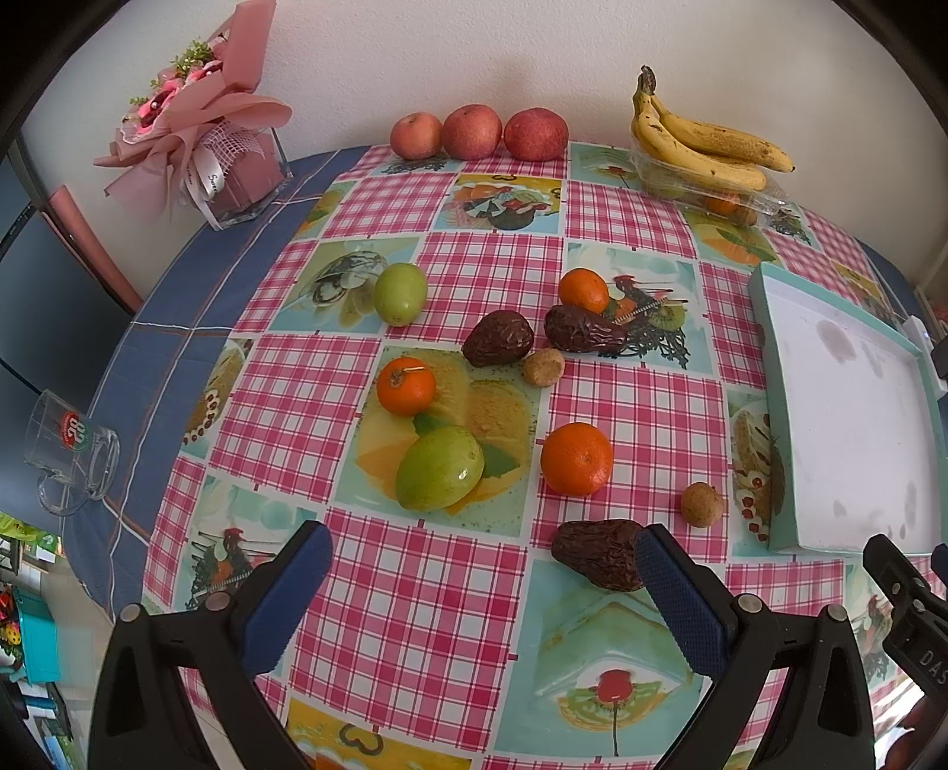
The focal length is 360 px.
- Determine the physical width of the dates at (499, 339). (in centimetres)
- Around 4.3 cm
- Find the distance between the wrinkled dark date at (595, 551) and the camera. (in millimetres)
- Around 158 mm
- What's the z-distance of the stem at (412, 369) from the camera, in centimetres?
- Around 20.1 cm
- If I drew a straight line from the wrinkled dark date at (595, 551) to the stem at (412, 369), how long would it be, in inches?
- Around 5.4 in
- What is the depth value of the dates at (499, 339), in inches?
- Around 8.3 in
